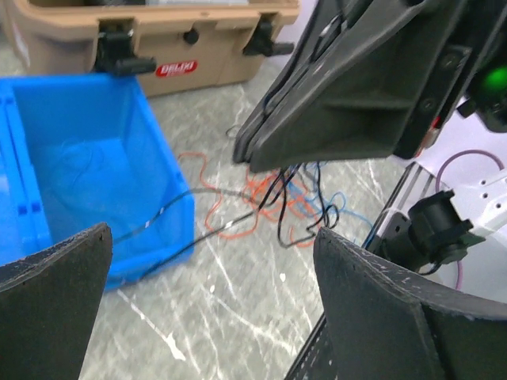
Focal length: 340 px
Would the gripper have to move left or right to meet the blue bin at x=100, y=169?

Left

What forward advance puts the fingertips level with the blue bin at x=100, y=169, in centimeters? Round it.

24 centimeters

